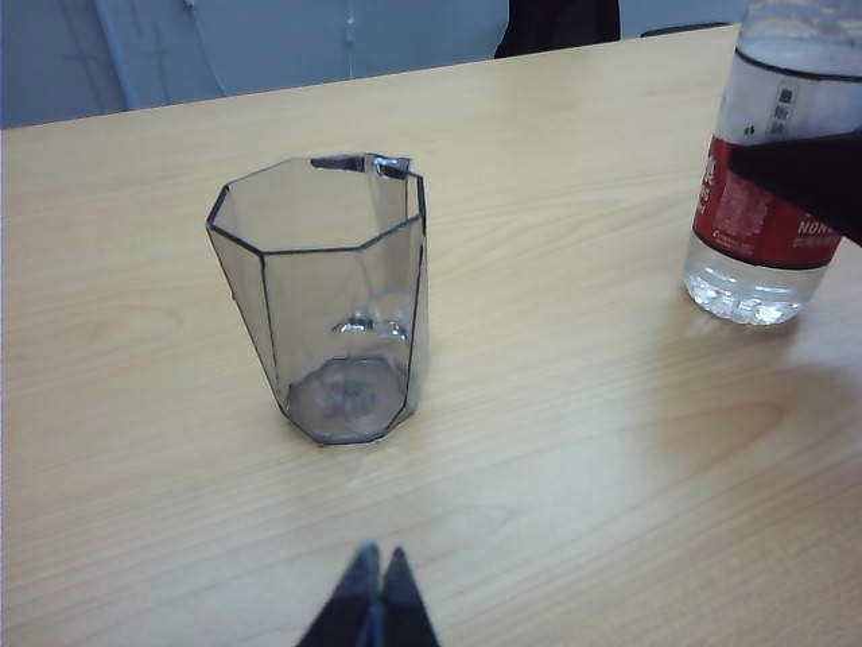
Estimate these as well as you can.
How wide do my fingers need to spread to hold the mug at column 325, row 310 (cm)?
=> 7.0
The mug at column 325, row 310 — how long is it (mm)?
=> 120
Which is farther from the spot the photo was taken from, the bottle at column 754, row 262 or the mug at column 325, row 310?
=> bottle
